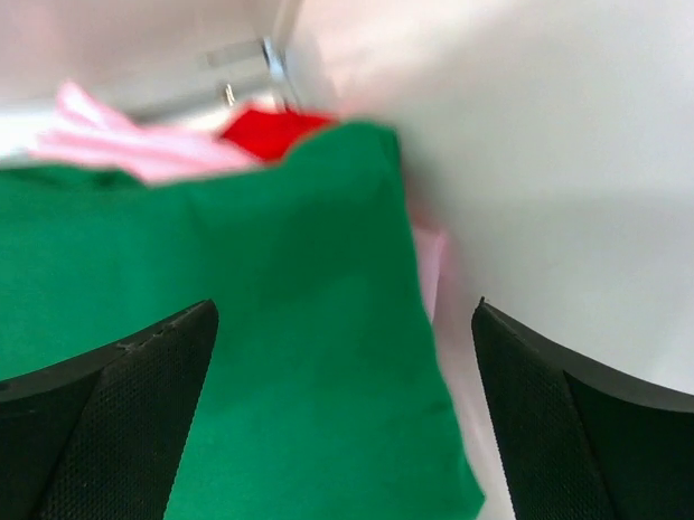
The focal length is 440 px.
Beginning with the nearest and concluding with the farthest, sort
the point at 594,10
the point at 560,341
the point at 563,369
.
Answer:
the point at 563,369
the point at 594,10
the point at 560,341

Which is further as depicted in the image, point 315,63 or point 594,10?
point 315,63

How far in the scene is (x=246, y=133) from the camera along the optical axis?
0.275 metres

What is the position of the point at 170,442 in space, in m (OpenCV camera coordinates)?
(-0.046, 0.048, 0.117)

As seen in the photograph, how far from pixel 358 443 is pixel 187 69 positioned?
0.256 m

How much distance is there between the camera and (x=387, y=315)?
0.773 feet

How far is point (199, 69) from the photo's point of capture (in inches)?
11.66

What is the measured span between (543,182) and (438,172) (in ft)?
0.231

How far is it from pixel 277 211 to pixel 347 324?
0.227 feet

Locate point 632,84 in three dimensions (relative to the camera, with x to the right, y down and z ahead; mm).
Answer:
(80, -49, 119)

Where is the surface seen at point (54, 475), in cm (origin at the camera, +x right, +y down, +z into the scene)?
(-4.8, 3.6, 7.4)

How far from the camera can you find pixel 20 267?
200mm

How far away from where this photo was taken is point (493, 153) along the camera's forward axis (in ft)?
0.602

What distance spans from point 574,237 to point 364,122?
0.139 m

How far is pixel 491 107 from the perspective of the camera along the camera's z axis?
173 millimetres

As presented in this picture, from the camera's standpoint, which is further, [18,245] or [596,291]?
[18,245]

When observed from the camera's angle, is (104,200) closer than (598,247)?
No

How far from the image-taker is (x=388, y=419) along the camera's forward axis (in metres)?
0.235

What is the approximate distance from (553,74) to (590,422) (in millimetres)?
115

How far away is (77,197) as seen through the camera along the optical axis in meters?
0.212

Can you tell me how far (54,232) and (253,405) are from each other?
0.403ft

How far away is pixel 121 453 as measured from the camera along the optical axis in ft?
0.308

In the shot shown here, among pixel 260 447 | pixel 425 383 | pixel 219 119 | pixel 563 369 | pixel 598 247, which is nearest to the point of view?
pixel 563 369
